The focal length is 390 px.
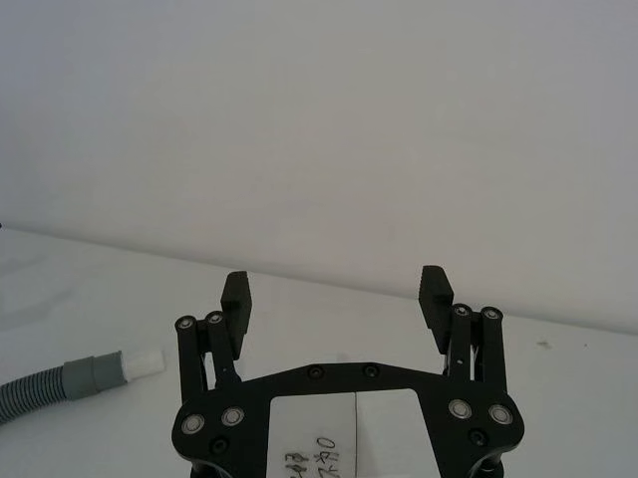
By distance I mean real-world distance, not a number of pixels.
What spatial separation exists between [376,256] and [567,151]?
0.209m

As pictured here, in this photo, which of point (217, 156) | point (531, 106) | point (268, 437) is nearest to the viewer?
point (268, 437)

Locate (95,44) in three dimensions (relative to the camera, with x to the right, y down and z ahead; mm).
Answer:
(-223, -193, 384)

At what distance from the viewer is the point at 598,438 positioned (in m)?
0.298

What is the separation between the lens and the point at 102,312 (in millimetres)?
380

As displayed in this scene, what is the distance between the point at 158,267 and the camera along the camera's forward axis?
446 millimetres

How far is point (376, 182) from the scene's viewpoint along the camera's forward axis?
398 mm

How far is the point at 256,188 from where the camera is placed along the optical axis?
427mm

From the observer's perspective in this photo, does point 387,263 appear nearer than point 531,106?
No

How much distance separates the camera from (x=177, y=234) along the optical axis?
0.478 m

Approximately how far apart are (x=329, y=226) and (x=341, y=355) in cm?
14.4

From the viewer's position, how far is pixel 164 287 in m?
0.418

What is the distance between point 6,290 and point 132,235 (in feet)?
0.458

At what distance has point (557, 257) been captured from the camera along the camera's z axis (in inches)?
15.79

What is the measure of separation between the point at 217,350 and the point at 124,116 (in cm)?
37.4

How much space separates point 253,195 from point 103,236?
0.740ft

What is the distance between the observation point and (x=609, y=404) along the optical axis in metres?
0.323

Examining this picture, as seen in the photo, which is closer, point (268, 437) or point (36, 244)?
point (268, 437)

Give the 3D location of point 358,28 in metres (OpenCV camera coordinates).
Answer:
(0.032, -0.180, 0.331)

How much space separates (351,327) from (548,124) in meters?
0.256

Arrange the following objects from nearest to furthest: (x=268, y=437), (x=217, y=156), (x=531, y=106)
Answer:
(x=268, y=437), (x=531, y=106), (x=217, y=156)

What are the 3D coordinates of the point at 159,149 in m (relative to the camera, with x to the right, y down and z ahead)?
(-0.177, -0.098, 0.429)
